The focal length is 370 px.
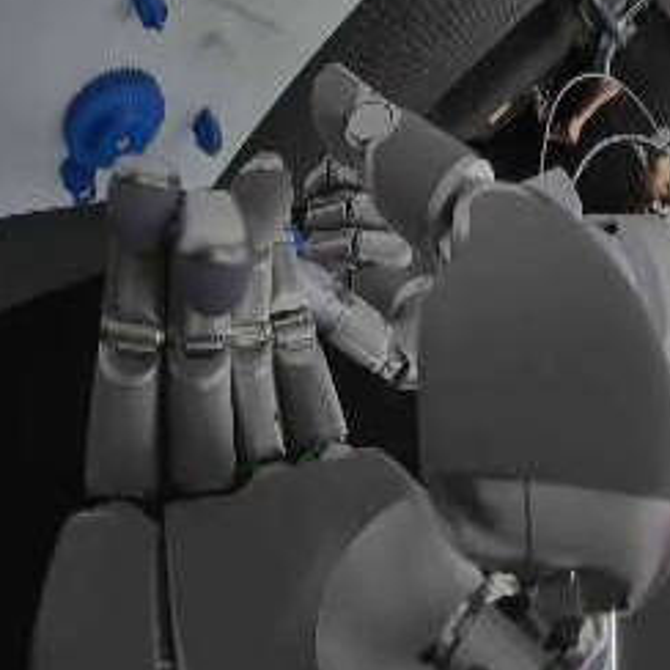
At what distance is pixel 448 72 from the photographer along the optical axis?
49.7 cm

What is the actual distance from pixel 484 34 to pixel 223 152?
0.416m

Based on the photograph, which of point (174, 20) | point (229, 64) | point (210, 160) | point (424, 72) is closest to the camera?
point (174, 20)

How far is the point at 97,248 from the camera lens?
0.297m

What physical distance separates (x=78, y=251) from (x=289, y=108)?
222 mm

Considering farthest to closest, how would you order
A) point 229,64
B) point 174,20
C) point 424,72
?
point 424,72 > point 229,64 > point 174,20

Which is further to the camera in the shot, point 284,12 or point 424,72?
point 424,72

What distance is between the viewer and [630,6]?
69.3 cm

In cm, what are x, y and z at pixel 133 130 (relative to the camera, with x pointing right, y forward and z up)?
(-11.4, 17.5, 8.6)

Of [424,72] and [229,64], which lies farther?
[424,72]

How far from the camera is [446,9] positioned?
1.041 feet

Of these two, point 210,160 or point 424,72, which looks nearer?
point 210,160

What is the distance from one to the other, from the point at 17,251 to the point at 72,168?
94mm

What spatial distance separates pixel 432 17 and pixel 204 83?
0.258 m

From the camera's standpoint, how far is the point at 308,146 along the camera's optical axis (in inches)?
16.65

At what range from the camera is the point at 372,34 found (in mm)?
287

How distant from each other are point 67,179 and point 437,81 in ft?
1.715

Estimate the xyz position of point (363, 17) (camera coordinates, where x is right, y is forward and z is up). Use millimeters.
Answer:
(23, 256, 207)

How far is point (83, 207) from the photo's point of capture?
0.235m

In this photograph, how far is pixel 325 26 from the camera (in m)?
0.235

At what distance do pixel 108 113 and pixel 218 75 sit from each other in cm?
8.3

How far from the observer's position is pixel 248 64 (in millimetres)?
222

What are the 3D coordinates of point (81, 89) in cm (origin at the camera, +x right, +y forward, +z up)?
(-13.5, 14.7, 9.4)
